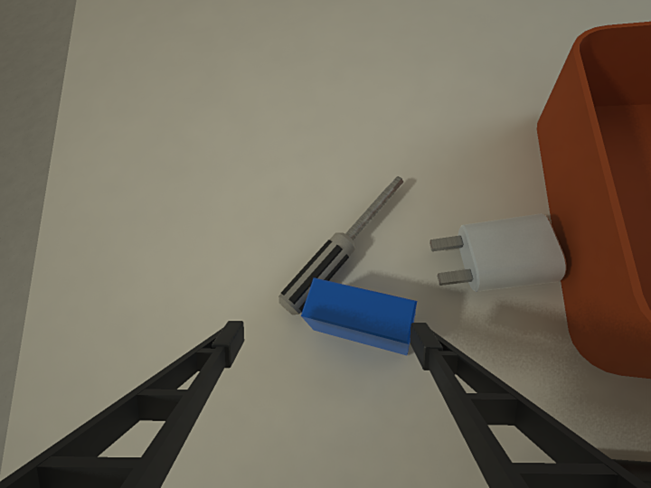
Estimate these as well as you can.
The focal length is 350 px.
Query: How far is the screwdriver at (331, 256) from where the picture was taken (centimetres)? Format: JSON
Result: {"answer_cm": 21.7}
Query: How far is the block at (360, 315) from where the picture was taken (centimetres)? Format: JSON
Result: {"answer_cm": 18.0}
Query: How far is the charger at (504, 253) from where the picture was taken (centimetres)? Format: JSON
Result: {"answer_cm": 19.1}
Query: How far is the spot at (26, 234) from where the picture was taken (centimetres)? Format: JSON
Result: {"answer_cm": 124.4}
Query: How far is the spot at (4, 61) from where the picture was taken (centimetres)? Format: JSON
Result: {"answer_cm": 185.0}
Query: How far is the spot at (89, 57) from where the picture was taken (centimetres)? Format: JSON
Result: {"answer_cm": 41.1}
